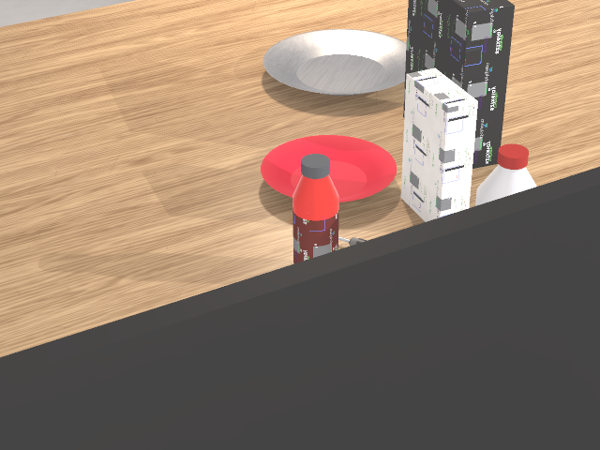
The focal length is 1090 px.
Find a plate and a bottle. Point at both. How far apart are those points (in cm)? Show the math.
Plate: at (337, 61), depth: about 166.0 cm
Bottle: at (315, 210), depth: about 112.6 cm
Gap in the image plane: about 23.8 cm
Depth gap = 166.0 - 112.6 = 53.4 cm
Straight-line distance = sqrt(gap in the image plane^2 + depth gap^2) = sqrt(23.8^2 + 53.4^2) = 58.5 cm
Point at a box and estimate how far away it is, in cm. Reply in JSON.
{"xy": [466, 57], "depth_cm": 129.6}
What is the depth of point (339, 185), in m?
1.351
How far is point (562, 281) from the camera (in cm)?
82.0
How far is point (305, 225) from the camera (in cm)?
113.9
